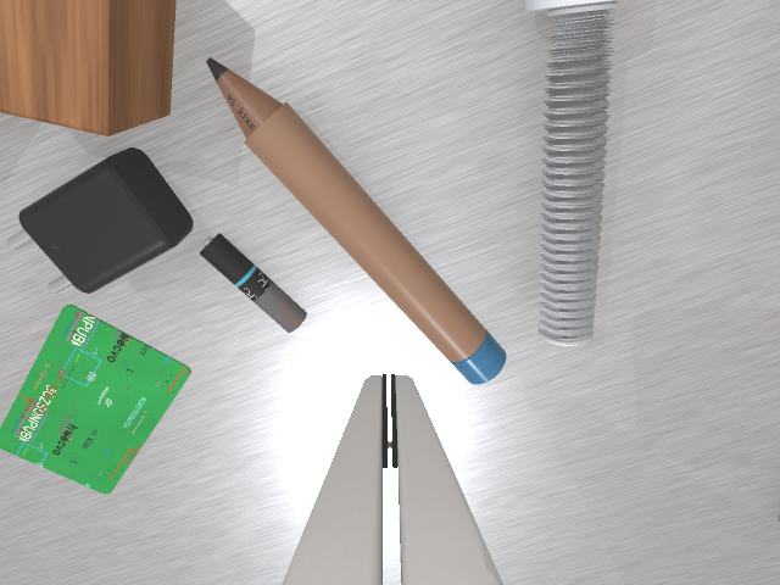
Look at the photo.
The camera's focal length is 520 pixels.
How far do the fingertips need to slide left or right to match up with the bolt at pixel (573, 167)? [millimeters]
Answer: About 57 mm to the right, I think.
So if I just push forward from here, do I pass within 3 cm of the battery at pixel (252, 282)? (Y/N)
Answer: N.
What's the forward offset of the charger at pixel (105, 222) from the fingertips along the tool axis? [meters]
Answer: 0.069 m forward.
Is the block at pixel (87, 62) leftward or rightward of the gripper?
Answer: Left, as far as I can tell.
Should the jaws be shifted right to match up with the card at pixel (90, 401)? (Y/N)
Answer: N.
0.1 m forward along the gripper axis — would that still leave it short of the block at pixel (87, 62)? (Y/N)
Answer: N.
